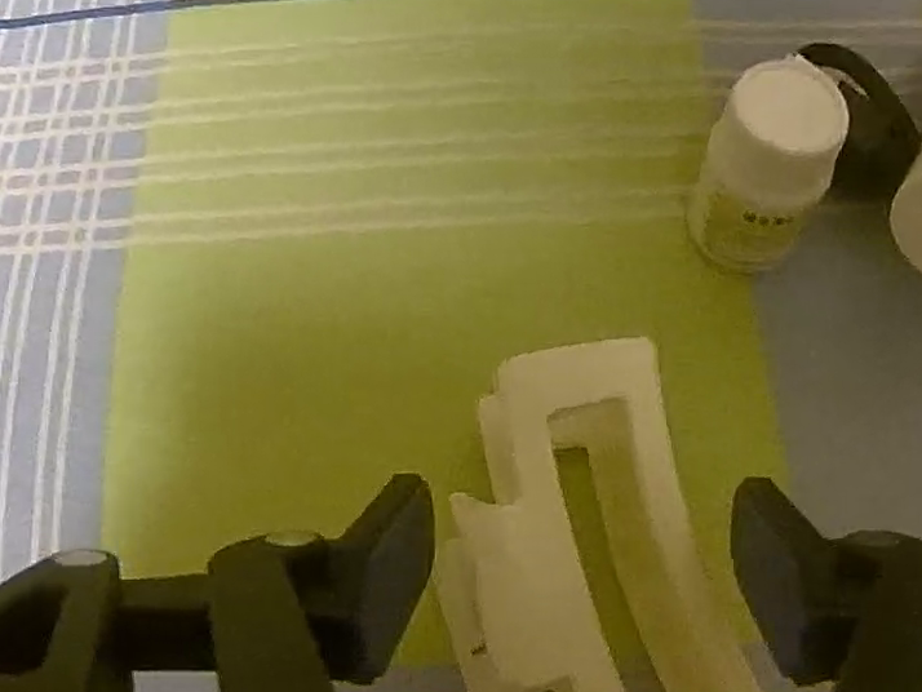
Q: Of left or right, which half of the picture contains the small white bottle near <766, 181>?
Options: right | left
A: right
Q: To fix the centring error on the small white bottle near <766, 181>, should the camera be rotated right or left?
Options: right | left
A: right
